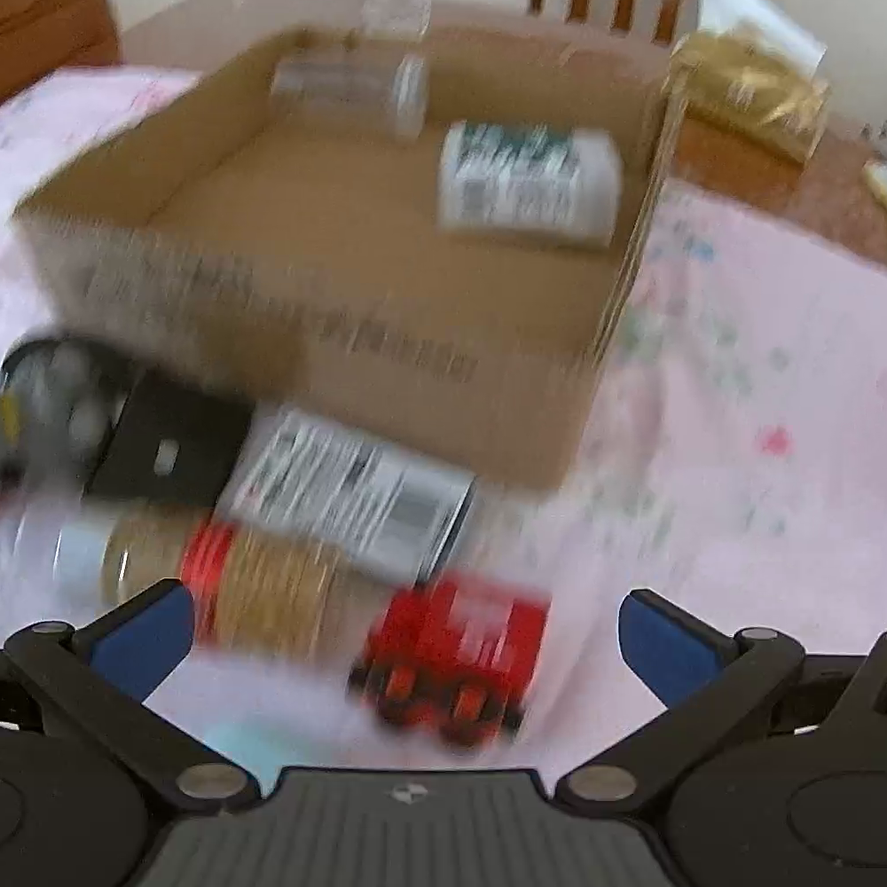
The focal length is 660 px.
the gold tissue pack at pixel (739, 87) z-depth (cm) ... 41.7
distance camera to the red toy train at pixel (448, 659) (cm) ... 18.6
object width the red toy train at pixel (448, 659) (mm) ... 50
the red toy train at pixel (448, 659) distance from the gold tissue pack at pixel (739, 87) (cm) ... 47.8
